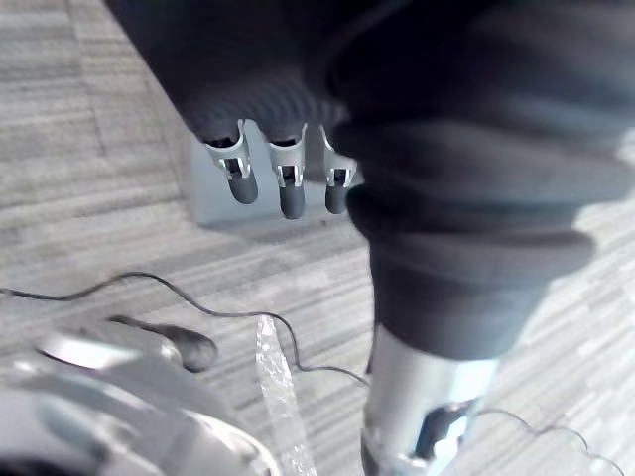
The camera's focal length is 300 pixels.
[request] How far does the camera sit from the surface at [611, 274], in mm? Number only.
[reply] 1080
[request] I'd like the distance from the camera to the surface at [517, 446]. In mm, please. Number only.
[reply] 891
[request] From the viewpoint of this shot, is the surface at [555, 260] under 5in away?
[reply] yes
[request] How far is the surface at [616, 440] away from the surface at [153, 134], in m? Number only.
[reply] 1.723
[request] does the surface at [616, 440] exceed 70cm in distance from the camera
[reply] yes
